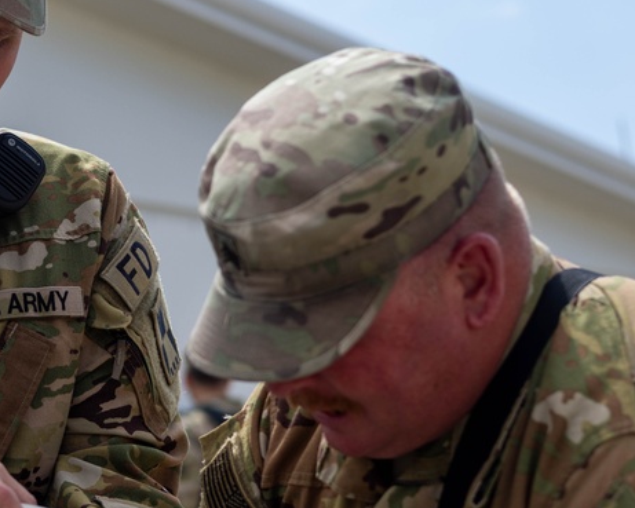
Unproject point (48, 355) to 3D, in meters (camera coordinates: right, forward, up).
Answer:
(-0.51, 3.21, -0.19)

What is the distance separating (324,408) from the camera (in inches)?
99.6

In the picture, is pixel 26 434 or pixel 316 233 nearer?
pixel 316 233

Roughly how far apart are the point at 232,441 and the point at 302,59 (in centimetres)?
1131

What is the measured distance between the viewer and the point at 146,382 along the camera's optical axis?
132 inches

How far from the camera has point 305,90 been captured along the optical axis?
246cm

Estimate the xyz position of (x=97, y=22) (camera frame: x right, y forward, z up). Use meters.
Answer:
(-1.65, 12.89, 1.73)

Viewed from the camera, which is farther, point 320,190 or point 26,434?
point 26,434

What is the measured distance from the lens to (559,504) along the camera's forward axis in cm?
241

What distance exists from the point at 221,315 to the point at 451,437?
1.39 ft

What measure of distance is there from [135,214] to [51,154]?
21 cm

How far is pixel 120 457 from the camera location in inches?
128

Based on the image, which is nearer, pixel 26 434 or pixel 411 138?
pixel 411 138

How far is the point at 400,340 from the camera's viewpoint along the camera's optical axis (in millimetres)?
2420

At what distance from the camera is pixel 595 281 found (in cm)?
267

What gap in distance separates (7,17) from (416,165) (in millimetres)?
1041

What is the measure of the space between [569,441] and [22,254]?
50.0 inches

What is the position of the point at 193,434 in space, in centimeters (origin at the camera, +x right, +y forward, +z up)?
(-64, 893, -94)

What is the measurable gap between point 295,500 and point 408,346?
58cm

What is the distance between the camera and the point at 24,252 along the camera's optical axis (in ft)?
10.7

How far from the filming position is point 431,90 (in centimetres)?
247
